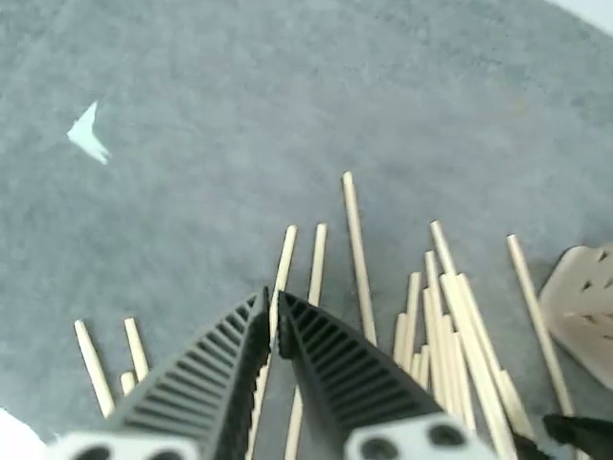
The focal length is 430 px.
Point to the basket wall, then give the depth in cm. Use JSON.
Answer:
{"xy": [584, 307], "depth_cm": 26.0}

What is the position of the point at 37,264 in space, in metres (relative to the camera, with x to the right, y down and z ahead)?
(-0.135, 0.017, 0.220)

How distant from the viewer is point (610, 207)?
0.331m

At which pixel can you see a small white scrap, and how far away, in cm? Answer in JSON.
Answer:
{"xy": [89, 133], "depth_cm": 24.2}

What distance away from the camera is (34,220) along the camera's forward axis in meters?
0.224

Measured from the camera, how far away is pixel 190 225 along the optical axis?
9.63 inches

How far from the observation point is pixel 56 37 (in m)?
0.251

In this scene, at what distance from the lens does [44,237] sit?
224 millimetres

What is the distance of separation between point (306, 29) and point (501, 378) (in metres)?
0.262

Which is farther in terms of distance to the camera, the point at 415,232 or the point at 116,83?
the point at 415,232

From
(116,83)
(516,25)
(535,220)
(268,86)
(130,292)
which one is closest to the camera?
(130,292)

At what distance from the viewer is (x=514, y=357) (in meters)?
0.279

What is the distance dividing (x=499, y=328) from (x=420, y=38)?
0.702 feet

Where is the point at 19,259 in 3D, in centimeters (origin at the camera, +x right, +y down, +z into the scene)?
(-14.4, 1.4, 21.8)

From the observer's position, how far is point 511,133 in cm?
32.3

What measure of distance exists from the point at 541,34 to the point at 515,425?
0.304 metres

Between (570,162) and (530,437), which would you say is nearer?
(530,437)

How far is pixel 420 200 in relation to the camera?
289mm

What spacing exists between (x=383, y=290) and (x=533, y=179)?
14.9 centimetres
